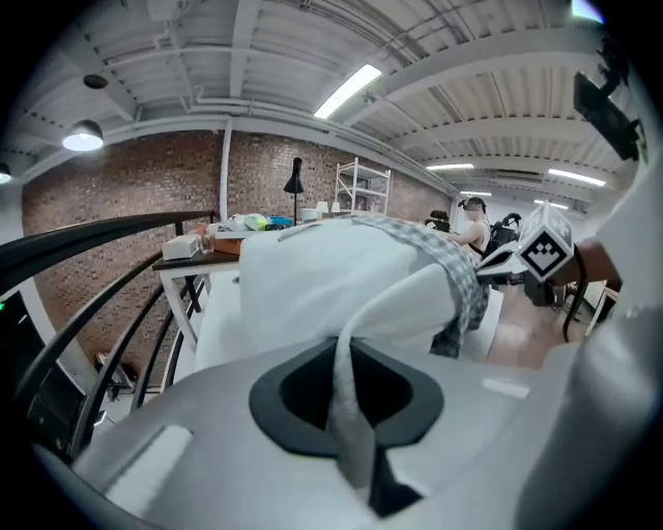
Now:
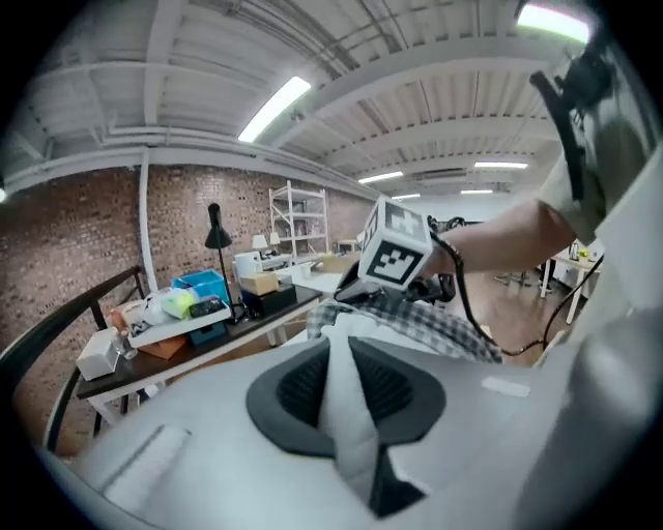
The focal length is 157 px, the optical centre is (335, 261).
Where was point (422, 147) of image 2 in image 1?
[496, 142]
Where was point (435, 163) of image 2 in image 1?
[509, 162]
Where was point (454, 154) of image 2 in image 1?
[530, 156]
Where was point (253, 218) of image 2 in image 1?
[319, 188]
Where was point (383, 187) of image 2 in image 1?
[453, 179]
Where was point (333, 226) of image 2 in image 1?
[393, 208]
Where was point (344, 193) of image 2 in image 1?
[411, 178]
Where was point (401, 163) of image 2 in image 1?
[473, 155]
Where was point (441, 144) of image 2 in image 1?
[516, 142]
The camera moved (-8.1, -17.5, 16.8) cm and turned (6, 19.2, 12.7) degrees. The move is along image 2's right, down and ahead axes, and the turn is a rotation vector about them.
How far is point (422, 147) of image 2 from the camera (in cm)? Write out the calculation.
Same point in image 1: (496, 142)
Lens distortion: too large to triangulate
Depth by eye: about 294.6 cm
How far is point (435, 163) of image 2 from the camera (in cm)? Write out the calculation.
Same point in image 1: (509, 162)
Lens distortion: too large to triangulate
Depth by eye: about 333.2 cm
